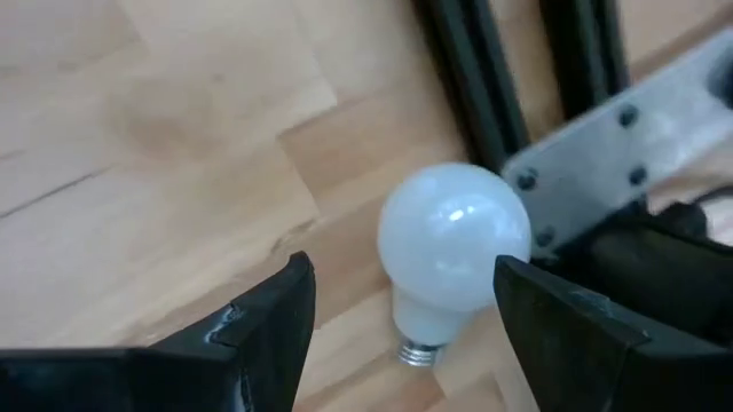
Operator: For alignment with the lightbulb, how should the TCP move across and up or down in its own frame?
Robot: Right: 20 millimetres; up: 2 millimetres
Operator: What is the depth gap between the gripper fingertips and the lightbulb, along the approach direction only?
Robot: 31 millimetres
